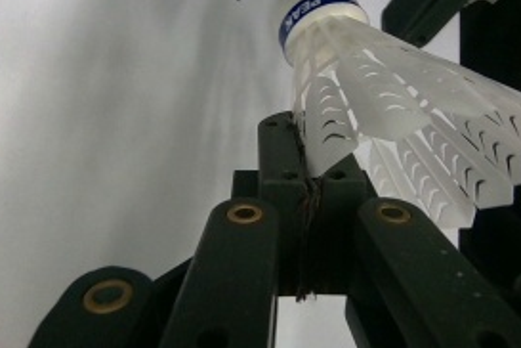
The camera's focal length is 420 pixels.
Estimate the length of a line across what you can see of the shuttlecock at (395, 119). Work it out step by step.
Actual size ≈ 5.6 cm
Endpoints: (284, 53), (514, 189)
Apparent size = √((514 - 284)² + (189 - 53)²) = 267 px
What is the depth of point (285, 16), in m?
0.097
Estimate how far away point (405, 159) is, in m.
0.106
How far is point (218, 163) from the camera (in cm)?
18.5
